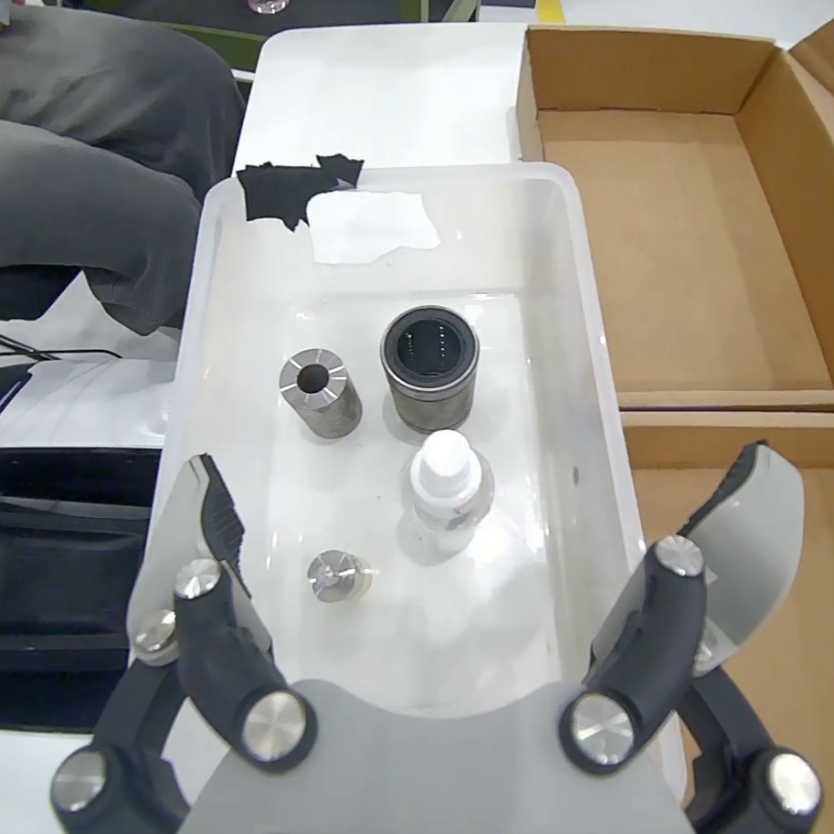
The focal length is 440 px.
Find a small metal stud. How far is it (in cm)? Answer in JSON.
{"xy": [335, 572], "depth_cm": 21.2}
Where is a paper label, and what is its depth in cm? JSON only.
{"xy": [374, 230], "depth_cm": 26.1}
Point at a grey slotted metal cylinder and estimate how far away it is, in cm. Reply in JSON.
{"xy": [321, 394], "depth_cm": 23.9}
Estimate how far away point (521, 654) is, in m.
0.24
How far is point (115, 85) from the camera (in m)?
0.48
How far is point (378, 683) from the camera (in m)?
0.24
